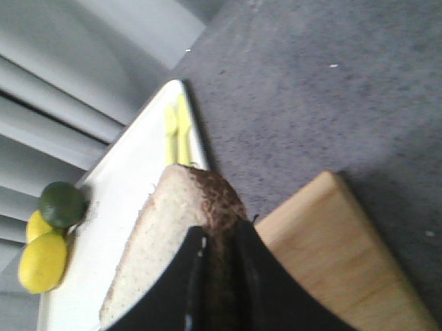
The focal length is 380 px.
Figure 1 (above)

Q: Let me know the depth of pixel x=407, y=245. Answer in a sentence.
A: It's about 22.0 centimeters away.
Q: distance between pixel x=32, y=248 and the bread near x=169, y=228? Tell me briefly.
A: Straight line: 48.0 centimeters.
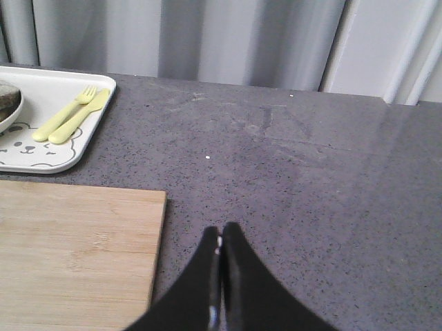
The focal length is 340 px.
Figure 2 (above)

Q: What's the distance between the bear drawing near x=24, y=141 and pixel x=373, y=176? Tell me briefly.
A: Approximately 46.9 centimeters.
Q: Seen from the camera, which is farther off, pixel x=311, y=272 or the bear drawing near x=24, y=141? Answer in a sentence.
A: That would be the bear drawing near x=24, y=141.
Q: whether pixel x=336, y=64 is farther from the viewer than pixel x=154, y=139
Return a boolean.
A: true
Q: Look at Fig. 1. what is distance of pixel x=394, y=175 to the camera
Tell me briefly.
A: Roughly 24.1 centimeters.
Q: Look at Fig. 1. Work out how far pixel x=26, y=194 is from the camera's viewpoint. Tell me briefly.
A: Depth: 75.2 centimeters.
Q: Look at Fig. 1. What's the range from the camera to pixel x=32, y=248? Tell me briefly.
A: About 54.5 centimeters.
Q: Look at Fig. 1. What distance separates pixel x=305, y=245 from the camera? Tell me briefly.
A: Roughly 25.1 centimeters from the viewpoint.
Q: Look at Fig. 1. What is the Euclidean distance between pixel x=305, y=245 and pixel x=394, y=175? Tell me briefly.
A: Straight line: 7.2 centimeters.
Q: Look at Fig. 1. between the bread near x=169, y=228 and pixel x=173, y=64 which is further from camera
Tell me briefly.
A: Looks like pixel x=173, y=64.
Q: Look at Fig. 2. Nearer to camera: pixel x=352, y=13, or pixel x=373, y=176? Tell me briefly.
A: Pixel x=373, y=176.
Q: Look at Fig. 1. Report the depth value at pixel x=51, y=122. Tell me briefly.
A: 60.4 centimeters, roughly.
